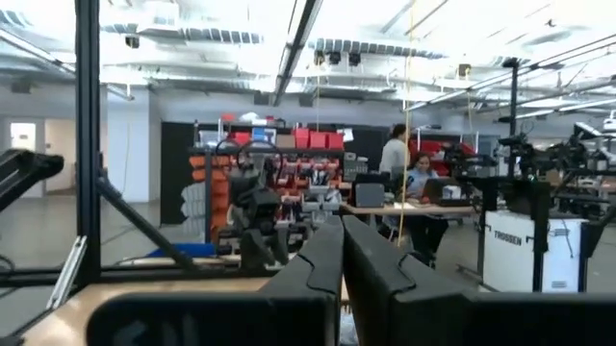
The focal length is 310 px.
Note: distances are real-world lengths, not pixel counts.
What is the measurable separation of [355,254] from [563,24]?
5386 mm

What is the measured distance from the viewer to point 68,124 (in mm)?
4640

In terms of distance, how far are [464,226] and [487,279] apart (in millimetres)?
3129

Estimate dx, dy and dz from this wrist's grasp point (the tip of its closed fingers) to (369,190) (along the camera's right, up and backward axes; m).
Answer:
(0.448, -0.110, -2.283)

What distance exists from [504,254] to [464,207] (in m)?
0.50

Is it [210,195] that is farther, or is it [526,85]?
[526,85]

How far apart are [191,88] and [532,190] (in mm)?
4639

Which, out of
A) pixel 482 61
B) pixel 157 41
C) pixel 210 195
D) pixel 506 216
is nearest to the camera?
pixel 506 216

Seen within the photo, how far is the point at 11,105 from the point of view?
452.1 centimetres

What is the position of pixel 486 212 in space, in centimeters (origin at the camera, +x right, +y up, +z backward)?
(135.6, -29.7, -236.4)

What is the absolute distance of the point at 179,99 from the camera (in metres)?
4.93

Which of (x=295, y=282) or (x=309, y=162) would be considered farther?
(x=309, y=162)

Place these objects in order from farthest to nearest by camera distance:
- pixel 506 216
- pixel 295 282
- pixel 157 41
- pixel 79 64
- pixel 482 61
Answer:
1. pixel 482 61
2. pixel 157 41
3. pixel 506 216
4. pixel 79 64
5. pixel 295 282

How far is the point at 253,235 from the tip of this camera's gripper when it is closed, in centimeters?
47.5

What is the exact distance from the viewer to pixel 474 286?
2786 mm

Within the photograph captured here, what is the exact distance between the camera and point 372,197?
7.868 ft

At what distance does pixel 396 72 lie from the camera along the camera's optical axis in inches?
192.82

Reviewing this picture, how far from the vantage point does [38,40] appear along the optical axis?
4.10 m

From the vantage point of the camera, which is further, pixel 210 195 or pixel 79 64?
pixel 210 195

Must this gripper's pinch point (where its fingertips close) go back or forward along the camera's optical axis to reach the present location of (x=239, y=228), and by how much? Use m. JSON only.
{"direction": "forward", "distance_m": 0.496}

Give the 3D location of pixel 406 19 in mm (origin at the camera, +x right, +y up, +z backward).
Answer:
(1253, 1992, -3980)

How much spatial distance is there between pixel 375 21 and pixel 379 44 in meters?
0.29

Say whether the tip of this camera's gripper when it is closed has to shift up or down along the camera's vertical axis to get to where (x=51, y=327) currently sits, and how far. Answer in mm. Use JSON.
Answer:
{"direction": "down", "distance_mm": 233}

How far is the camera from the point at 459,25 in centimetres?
405.4

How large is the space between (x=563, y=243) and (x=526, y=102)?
384.3 centimetres

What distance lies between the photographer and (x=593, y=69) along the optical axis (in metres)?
4.63

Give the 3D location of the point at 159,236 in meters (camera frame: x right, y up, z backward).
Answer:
(-0.342, -0.143, -0.705)
